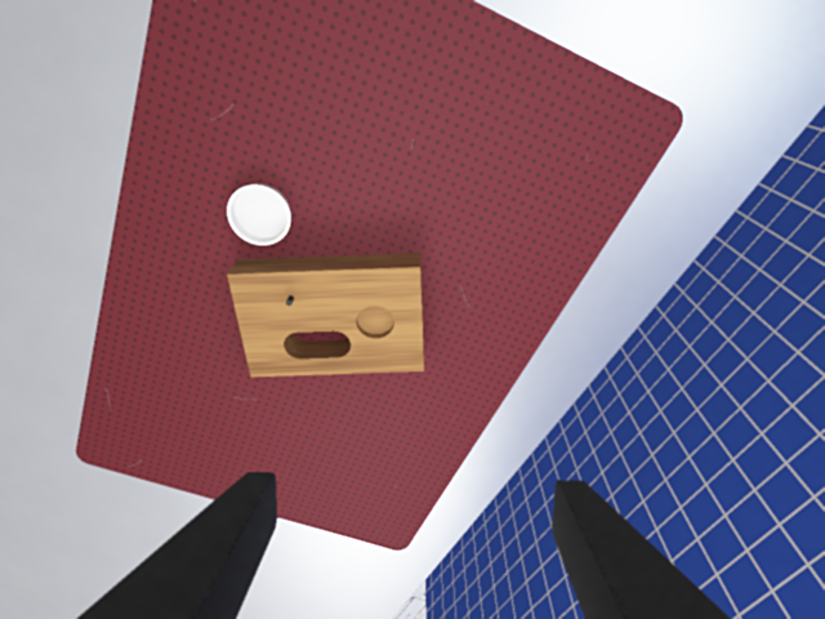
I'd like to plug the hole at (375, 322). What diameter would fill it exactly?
33mm
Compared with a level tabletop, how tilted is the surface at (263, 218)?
0 degrees
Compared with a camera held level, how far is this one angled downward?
61 degrees
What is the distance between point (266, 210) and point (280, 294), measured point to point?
70mm
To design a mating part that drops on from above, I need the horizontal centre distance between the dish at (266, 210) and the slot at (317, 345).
119mm
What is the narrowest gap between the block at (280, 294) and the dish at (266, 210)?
17mm
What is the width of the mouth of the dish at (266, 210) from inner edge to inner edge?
46mm
